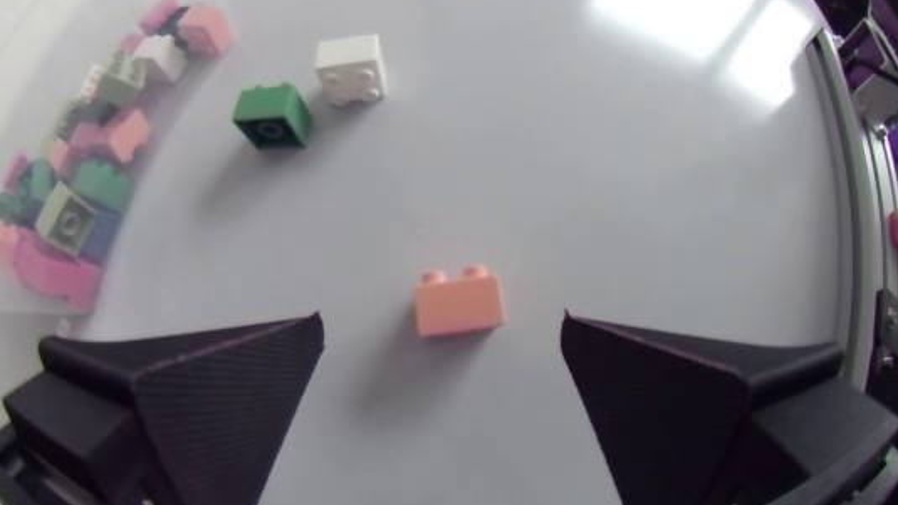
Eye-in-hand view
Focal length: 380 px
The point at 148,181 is 0.0 cm above the table.
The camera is 16.8 cm above the table.
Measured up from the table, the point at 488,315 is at 3.1 cm.
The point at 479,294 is 3.1 cm above the table.
